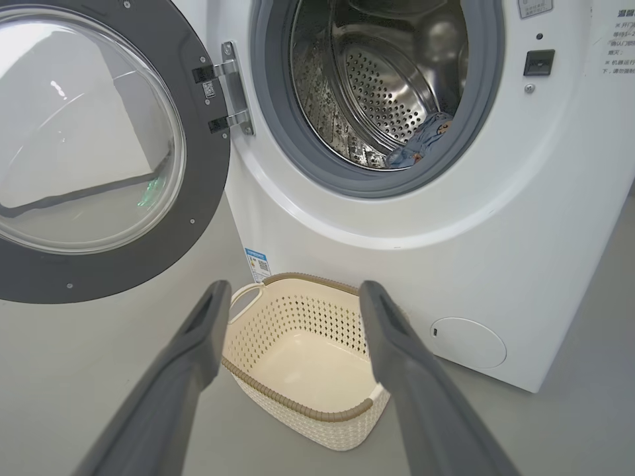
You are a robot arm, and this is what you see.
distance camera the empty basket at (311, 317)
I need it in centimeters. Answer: 62.1
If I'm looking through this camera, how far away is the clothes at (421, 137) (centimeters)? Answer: 58.7
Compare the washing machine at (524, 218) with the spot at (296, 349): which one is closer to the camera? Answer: washing machine at (524, 218)
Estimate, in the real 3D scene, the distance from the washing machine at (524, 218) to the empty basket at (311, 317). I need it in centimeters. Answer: 38.4
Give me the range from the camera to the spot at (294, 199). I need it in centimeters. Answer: 55.7
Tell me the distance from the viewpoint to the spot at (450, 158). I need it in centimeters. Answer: 38.7
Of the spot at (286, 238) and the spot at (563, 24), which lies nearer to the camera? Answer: spot at (563, 24)
